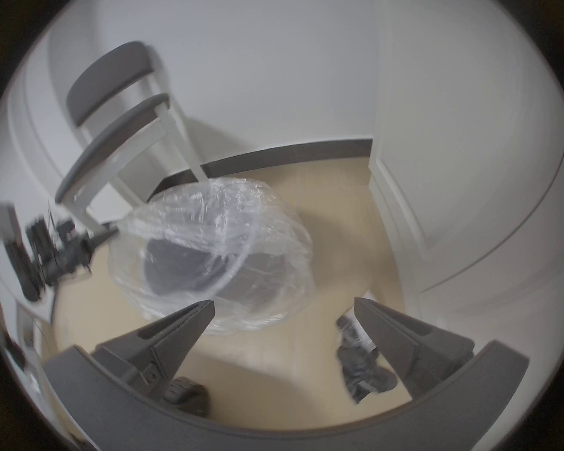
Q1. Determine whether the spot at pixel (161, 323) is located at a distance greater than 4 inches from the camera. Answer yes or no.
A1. no

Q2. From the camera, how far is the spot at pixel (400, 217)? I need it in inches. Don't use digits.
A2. eleven inches

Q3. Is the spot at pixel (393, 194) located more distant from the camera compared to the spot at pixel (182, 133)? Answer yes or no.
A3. no

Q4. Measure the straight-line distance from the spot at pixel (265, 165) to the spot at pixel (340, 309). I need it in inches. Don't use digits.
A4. twenty-six inches

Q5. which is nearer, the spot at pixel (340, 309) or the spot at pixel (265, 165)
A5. the spot at pixel (340, 309)

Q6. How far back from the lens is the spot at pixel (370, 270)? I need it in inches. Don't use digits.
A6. thirteen inches

